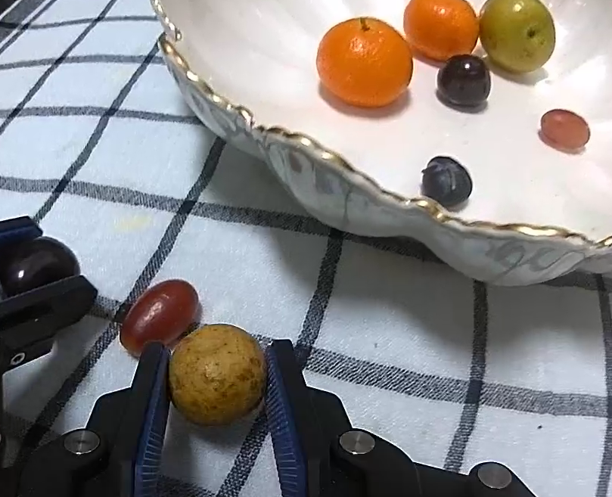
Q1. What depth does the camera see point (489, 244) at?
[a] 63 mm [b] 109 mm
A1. b

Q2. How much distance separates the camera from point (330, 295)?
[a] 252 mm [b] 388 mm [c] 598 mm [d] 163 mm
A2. d

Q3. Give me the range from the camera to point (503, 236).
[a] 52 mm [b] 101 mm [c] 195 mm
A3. b

